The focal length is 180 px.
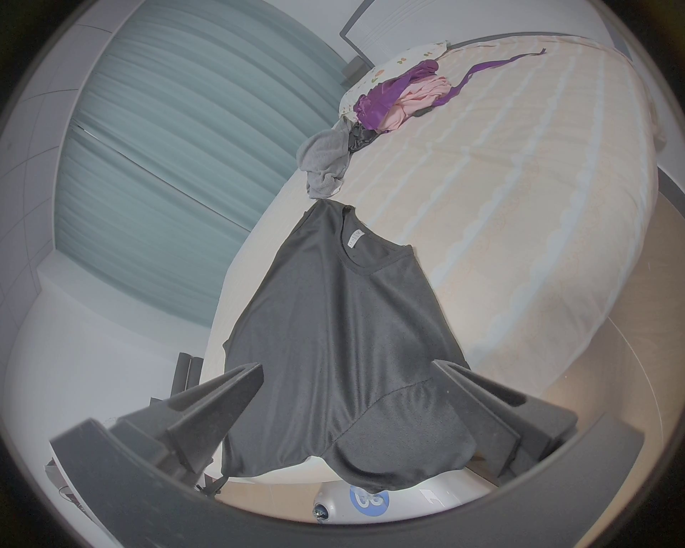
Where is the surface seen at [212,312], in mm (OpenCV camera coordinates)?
(-1689, 500, 2086)

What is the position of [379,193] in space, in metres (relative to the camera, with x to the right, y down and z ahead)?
(0.066, -0.140, 0.303)

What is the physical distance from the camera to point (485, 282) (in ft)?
0.44

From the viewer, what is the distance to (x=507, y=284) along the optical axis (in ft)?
0.39

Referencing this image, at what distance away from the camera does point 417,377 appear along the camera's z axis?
0.454ft

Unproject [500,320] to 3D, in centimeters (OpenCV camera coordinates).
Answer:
(12.2, 3.6, 11.3)

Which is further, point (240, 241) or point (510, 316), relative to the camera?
point (240, 241)

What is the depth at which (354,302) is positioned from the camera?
234mm

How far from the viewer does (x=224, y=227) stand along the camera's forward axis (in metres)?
1.53

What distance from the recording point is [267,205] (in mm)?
1550

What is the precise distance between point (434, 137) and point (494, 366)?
34.9cm

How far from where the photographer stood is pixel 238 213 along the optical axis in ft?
4.94

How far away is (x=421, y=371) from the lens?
0.453 ft

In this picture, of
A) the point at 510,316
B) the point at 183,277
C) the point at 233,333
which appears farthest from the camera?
the point at 183,277

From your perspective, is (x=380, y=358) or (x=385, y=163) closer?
(x=380, y=358)

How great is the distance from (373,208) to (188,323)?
284.9cm

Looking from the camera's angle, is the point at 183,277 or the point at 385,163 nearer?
the point at 385,163

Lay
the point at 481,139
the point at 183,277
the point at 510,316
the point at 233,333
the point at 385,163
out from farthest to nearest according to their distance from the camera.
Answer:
the point at 183,277
the point at 233,333
the point at 385,163
the point at 481,139
the point at 510,316

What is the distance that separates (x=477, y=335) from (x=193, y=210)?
1.98 metres

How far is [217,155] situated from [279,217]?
109.2 cm

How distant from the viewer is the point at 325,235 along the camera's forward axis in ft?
1.16

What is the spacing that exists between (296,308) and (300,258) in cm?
12.2

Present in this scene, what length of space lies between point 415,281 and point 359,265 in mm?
93
